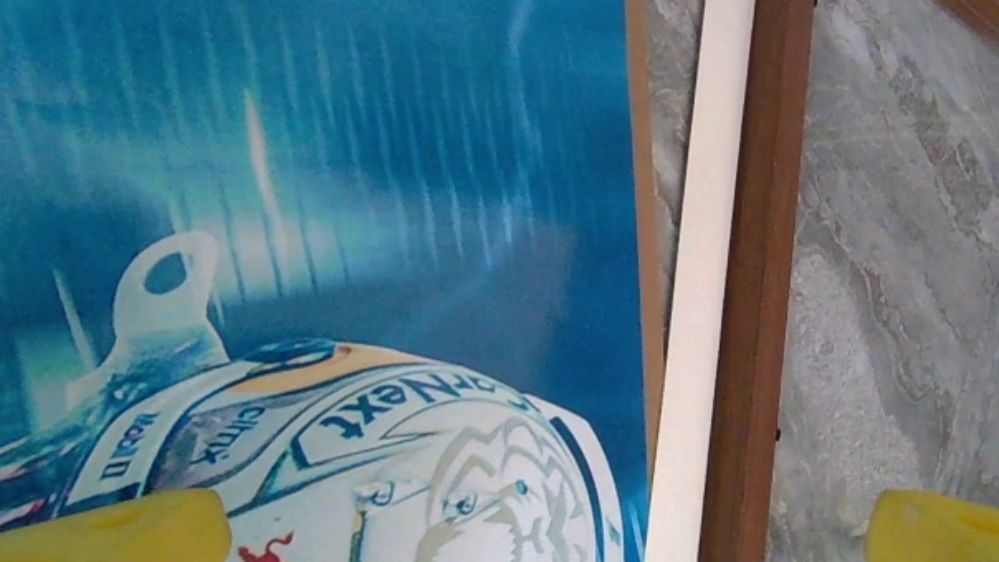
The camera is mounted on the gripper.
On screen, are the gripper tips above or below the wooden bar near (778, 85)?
Below.

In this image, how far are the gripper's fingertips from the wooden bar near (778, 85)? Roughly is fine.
18 cm.

